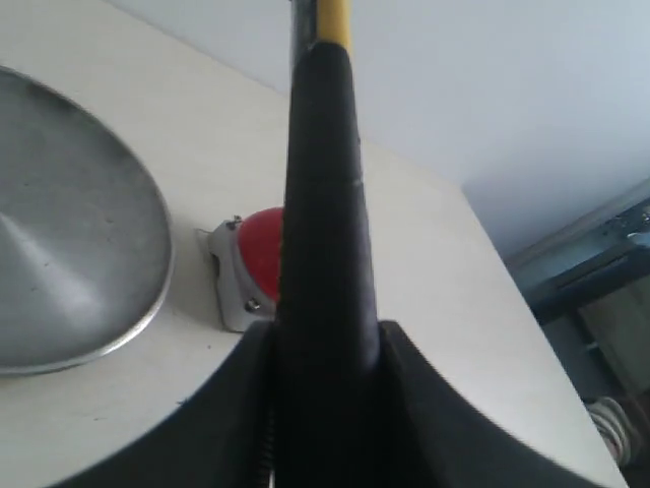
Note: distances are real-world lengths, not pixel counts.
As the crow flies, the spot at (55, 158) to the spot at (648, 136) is 1137 millimeters.
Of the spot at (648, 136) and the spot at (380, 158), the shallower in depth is the spot at (380, 158).
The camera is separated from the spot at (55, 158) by 319 millimeters.
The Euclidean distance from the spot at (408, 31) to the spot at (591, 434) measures 635 millimeters.
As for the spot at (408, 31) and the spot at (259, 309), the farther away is the spot at (408, 31).
